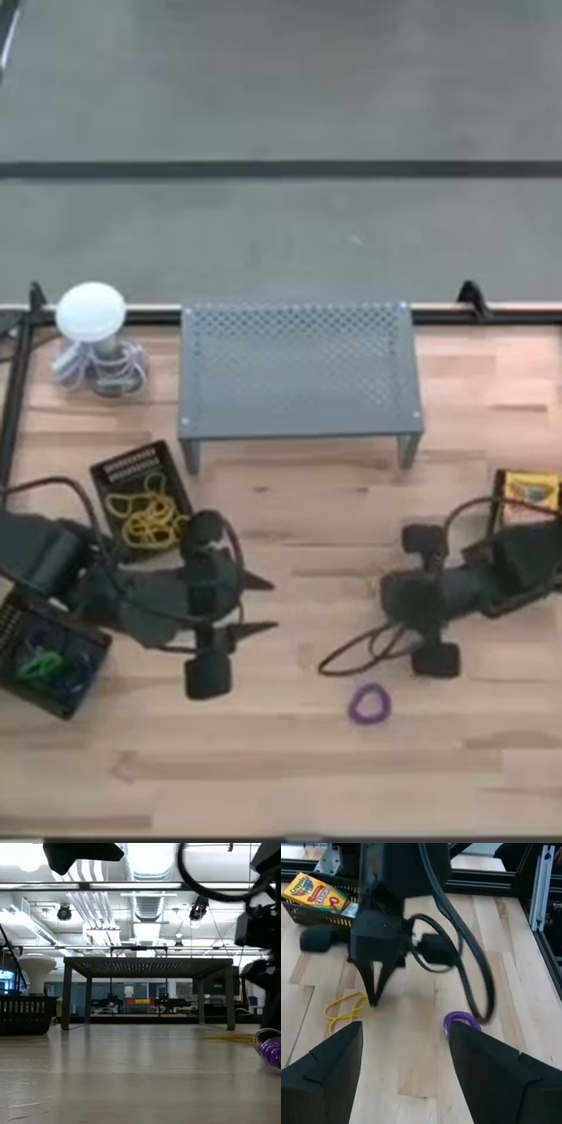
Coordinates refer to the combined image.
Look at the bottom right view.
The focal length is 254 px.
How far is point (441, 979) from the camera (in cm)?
38.8
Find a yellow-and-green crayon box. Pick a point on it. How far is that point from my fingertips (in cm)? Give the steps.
Where the fingertips would meet: pixel (408, 1029), depth ~ 11.0 cm
Yellow-and-green crayon box: pixel (314, 896), depth ~ 43.5 cm
Ahead = object depth - fingertip depth = 43.5 - 11.0 = 32.5 cm
Right of the fingertips ~ -13.0 cm
Down from the fingertips ~ -17.3 cm
Straight-line distance = sqrt(ahead**2 + right**2 + down**2) = sqrt(32.5**2 + (-13.0)**2 + (-17.3)**2) = 39.0 cm
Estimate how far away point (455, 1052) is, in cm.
9.9
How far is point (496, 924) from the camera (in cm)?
47.5
